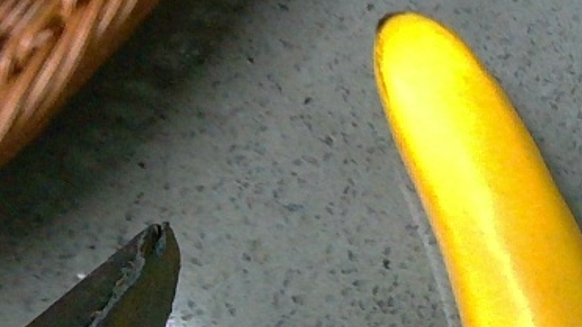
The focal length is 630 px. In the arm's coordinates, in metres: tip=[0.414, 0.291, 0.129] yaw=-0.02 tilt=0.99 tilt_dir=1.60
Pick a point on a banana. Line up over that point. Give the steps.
Banana: pixel (501, 232)
Where the gripper would land: (407, 315)
Gap right in the image ≈ 0.023 m
Gap up in the image ≈ 0.015 m
Image right, in the arm's axes = (cos(yaw), sin(yaw)) = (cos(-0.02), sin(-0.02)) = (1.000, -0.020)
Image up, in the arm's axes = (-sin(yaw), cos(yaw)) = (0.020, 1.000)
Move = gap right · image right + gap up · image up = 0.023 · (1.000, -0.020) + 0.015 · (0.020, 1.000) = (0.023, 0.015) m
Target = tip + move = (0.414, 0.291) + (0.023, 0.015) = (0.437, 0.306) m
Length of the move = √(0.023² + 0.015²) = 0.027 m
Lined up before moving (within 0.02 m)? 0.027 ≥ 0.02, so no
